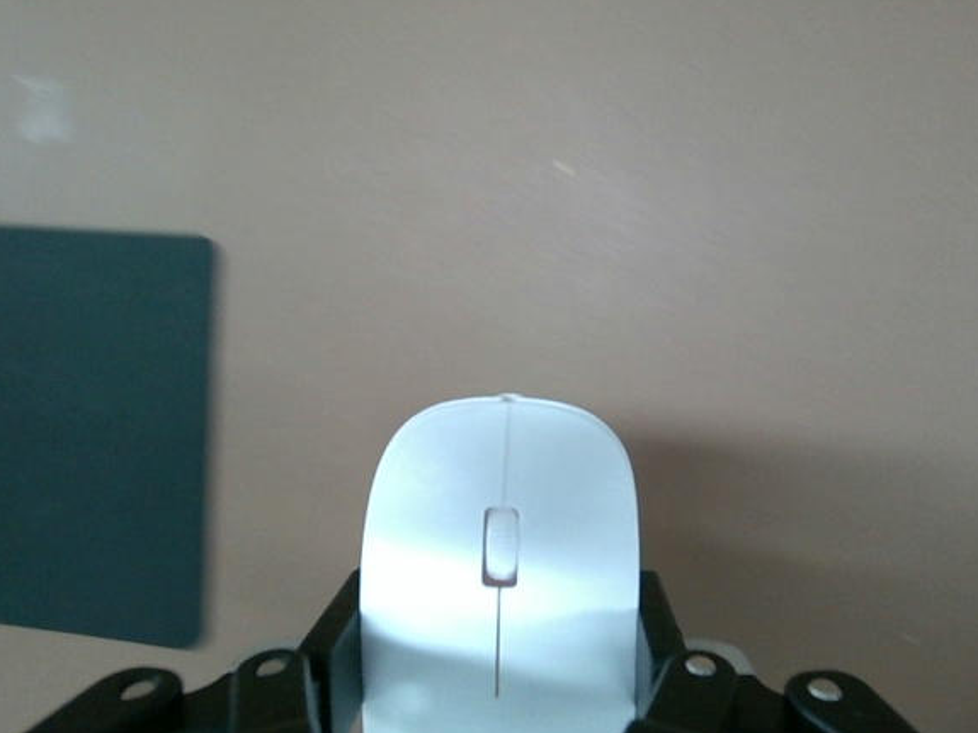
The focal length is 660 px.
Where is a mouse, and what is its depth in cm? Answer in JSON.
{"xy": [502, 543], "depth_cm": 13.5}
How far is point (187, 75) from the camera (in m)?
0.315
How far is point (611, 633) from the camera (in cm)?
13.6
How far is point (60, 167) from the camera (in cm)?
32.7
